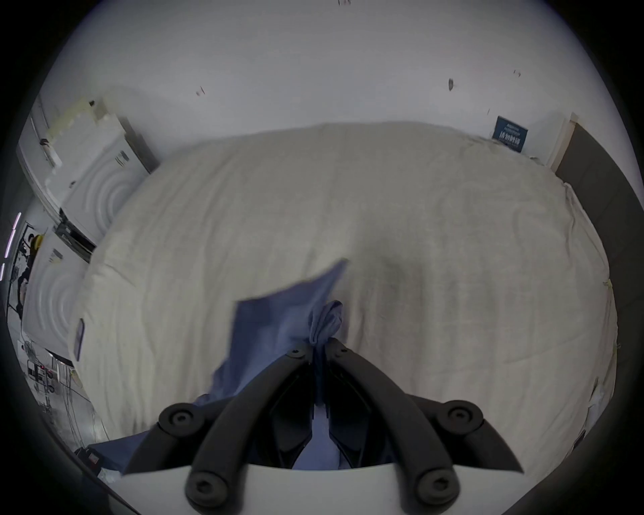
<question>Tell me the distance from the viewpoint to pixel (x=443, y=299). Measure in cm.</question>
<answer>The depth is 21.8 centimetres.</answer>
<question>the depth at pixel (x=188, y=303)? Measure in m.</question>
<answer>I'd estimate 0.268 metres.</answer>
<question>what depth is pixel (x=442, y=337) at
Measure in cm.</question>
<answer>Roughly 19.5 centimetres from the viewpoint.</answer>
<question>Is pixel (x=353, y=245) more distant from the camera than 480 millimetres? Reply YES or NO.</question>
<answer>NO</answer>
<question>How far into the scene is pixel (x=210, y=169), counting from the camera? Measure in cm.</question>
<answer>Approximately 51.1 centimetres.</answer>
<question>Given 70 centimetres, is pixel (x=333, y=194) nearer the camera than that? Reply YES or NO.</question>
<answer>YES</answer>
